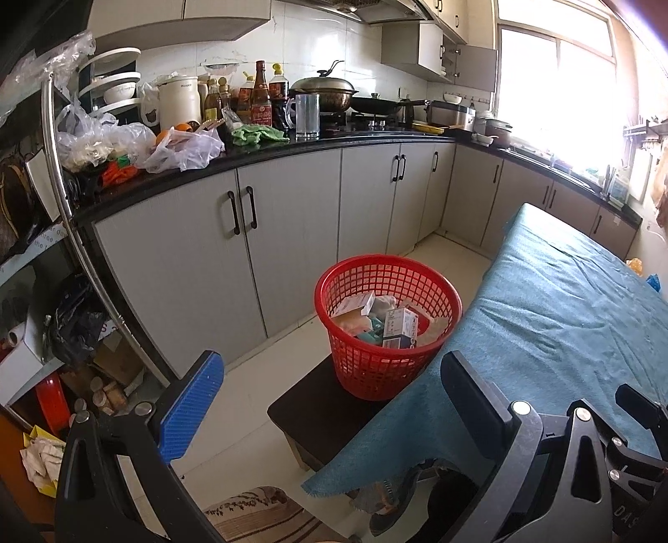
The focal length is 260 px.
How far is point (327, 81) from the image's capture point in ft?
2.759

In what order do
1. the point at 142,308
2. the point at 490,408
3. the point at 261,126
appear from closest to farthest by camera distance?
the point at 490,408, the point at 142,308, the point at 261,126

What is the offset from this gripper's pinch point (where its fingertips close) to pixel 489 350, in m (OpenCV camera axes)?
(0.140, 0.030, 0.061)

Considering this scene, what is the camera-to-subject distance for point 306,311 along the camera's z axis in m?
1.108

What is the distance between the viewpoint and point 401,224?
54.02 inches

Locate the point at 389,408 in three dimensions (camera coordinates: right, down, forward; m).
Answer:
(0.046, 0.107, 0.187)

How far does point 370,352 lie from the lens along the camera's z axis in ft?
0.894

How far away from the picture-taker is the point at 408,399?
180 mm

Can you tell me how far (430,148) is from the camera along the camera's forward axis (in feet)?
4.000

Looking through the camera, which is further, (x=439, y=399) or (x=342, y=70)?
(x=342, y=70)

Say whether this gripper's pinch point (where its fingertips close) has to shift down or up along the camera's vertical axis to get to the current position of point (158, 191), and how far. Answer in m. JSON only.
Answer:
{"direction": "up", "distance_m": 0.229}

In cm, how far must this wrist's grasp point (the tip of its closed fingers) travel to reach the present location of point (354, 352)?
17.2

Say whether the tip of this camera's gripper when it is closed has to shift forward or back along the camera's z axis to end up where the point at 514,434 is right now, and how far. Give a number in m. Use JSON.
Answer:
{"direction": "back", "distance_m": 0.080}

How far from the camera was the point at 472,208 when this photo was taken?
1.579 metres

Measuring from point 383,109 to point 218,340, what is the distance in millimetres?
1326

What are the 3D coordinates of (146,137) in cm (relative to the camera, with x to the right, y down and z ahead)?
(-48.4, -36.4, 46.0)

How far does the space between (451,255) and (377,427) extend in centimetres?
167.6

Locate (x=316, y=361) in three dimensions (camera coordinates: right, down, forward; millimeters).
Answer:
(-64, 338, 998)

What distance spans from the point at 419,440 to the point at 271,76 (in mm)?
1086

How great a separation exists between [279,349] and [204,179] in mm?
738

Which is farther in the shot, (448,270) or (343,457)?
(448,270)

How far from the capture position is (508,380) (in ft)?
0.544

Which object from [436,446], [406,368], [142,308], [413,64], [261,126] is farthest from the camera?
[413,64]

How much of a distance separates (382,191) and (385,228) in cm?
22.3

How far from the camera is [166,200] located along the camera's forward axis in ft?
1.595

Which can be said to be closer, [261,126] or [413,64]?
[261,126]

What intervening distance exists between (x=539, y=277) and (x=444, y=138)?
1358 mm
